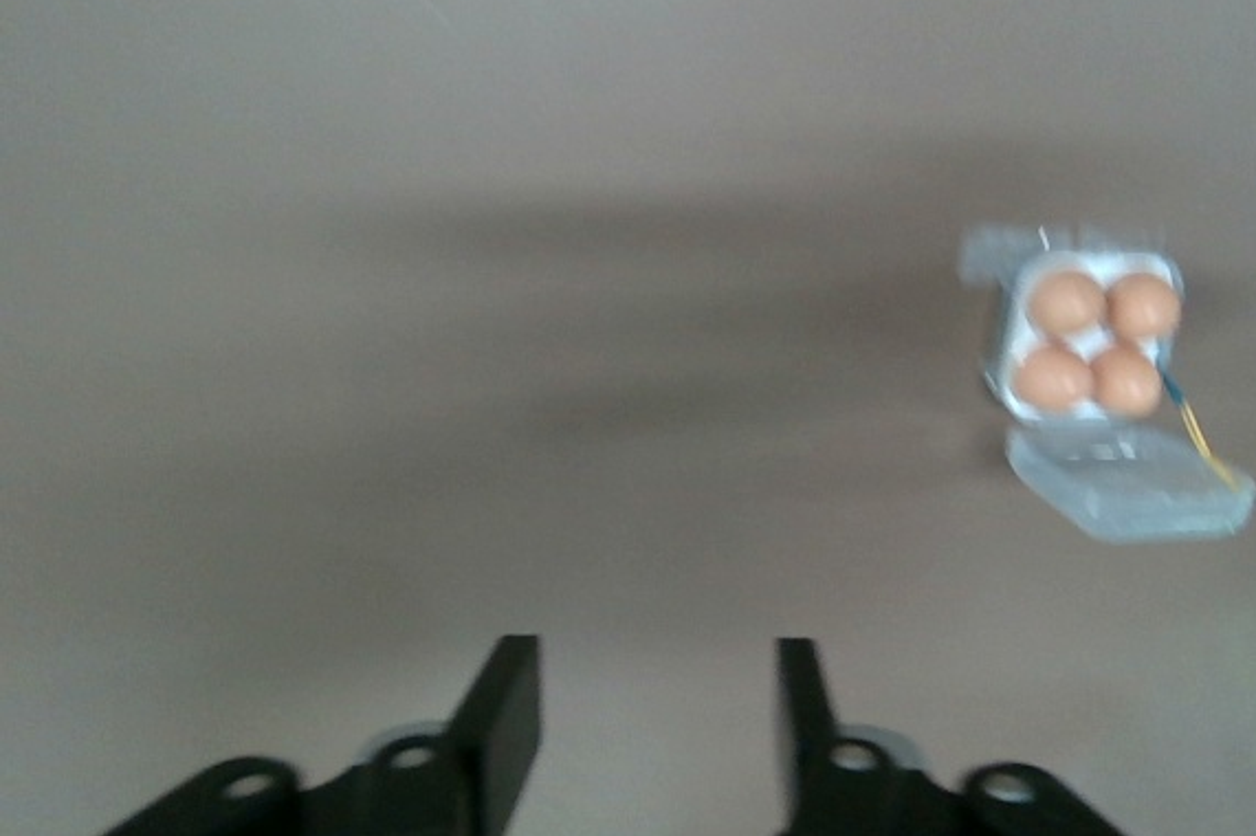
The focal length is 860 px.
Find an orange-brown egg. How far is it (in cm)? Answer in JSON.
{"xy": [1127, 375], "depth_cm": 49.0}
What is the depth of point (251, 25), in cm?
39.8
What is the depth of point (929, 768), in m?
0.646
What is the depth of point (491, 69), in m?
0.424
